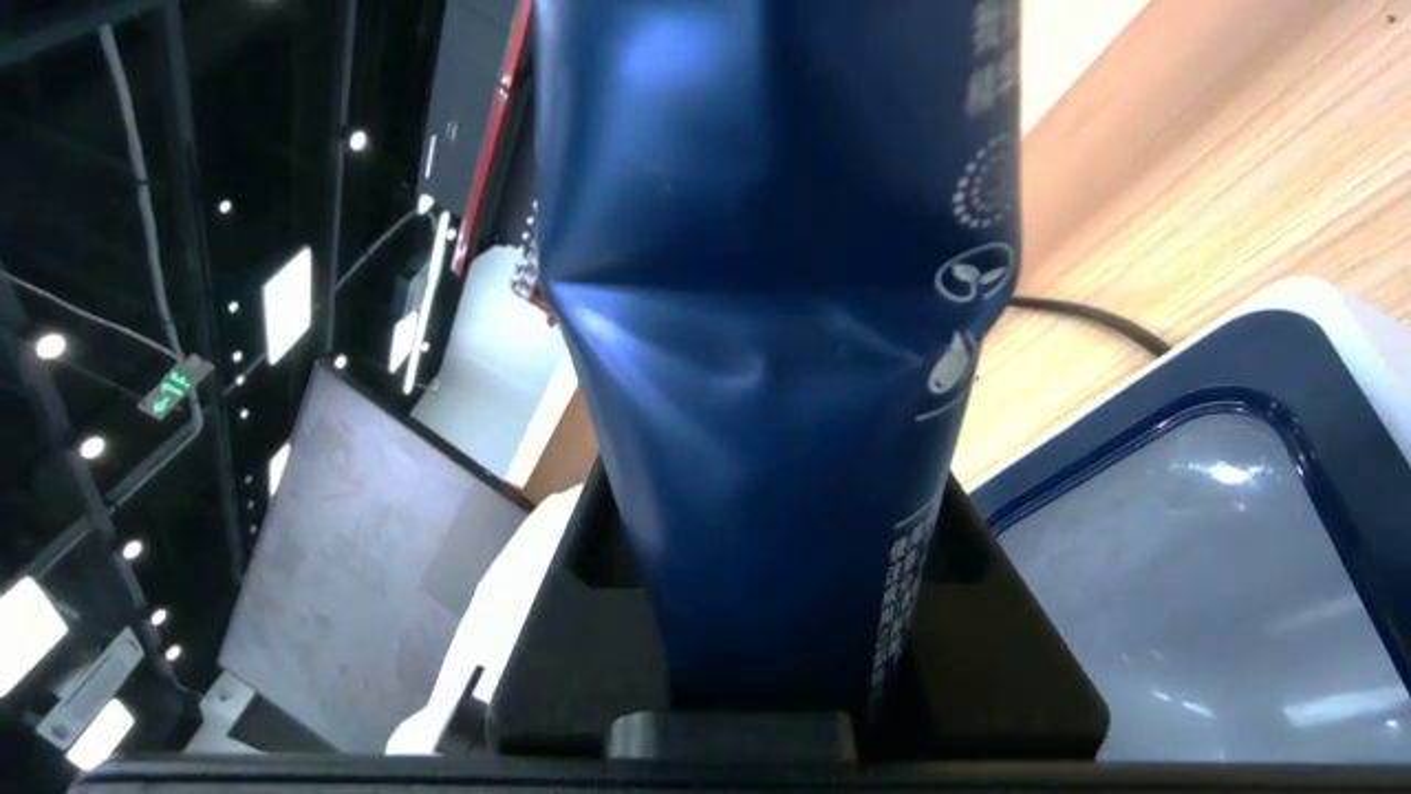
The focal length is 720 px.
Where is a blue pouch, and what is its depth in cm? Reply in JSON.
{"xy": [770, 331], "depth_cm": 5.1}
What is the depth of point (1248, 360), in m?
0.10
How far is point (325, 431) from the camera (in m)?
0.62
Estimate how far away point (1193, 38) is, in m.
0.28
